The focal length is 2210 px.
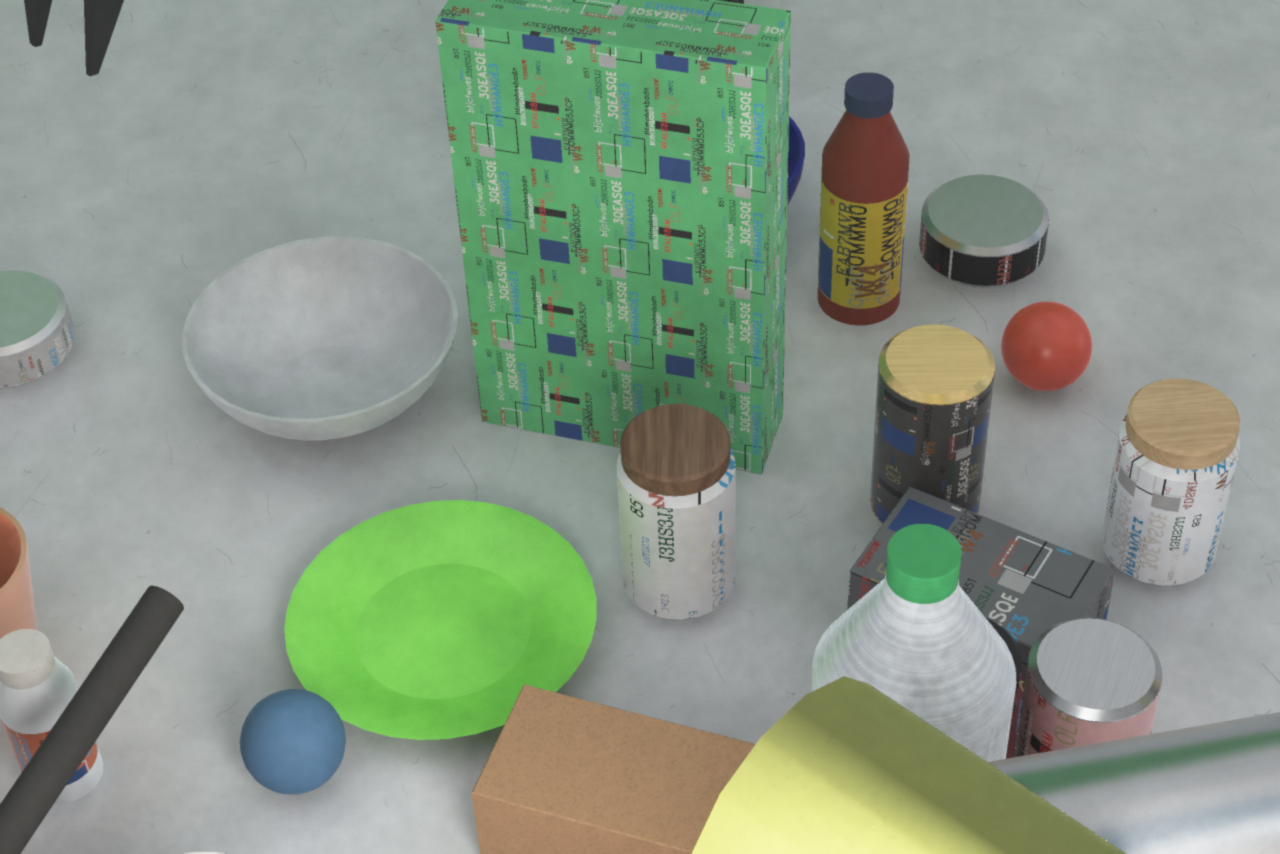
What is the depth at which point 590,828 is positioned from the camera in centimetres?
111.2

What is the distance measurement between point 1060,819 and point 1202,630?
22.75 inches

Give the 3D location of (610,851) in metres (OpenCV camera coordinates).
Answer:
(-0.015, 0.215, 1.120)

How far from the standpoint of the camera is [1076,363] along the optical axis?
54.20 inches

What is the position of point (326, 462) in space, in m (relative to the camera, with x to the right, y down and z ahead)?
(-0.197, 0.022, 1.385)

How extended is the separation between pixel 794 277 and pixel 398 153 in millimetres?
316

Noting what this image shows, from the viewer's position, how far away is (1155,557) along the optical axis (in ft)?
4.164

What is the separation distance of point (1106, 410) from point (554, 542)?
1.197 feet

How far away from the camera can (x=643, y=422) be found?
4.039 ft

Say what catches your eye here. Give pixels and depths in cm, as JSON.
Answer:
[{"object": "bottle", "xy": [863, 207], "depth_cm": 138.8}, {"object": "ball", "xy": [292, 741], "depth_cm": 116.8}]

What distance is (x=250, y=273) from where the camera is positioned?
1.446m

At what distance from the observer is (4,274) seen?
1.470 m

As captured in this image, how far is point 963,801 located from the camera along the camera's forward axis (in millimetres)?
714

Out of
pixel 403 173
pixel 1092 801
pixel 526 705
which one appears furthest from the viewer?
pixel 403 173

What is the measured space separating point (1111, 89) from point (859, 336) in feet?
1.091

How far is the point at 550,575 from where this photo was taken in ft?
4.254

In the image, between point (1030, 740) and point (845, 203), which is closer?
point (1030, 740)
